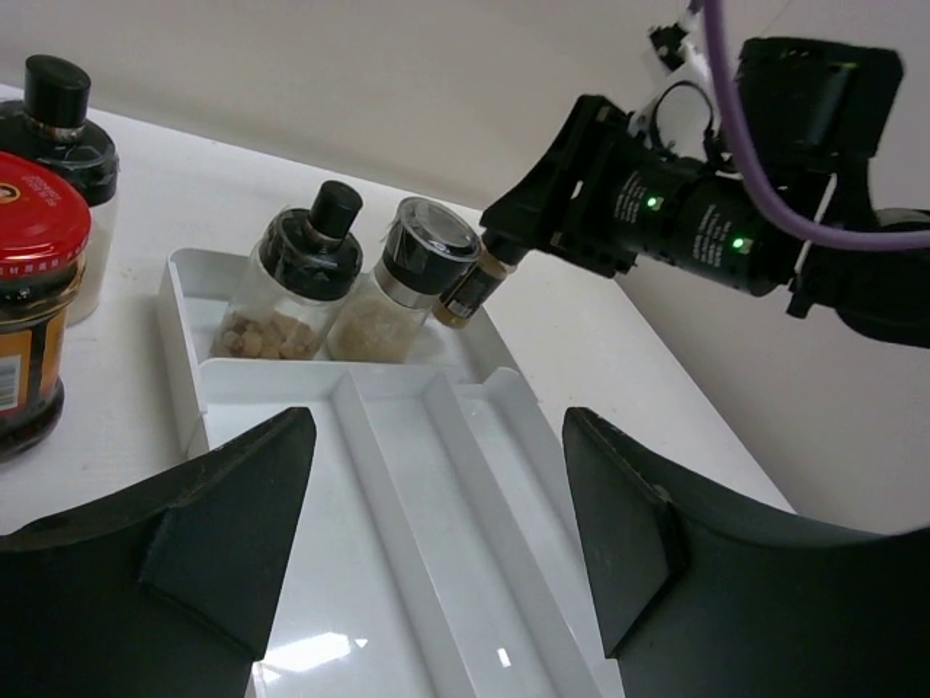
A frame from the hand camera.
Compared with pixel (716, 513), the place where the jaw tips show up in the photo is higher.
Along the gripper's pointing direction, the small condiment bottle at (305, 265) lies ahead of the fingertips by 16 cm.
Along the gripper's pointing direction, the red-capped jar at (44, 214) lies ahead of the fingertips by 9 cm.
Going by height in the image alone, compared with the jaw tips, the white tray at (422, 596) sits lower.
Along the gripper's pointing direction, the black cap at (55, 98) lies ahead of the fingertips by 17 cm.
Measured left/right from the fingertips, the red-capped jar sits 15 cm to the left.
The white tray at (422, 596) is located 20 cm from the end effector's fingertips.
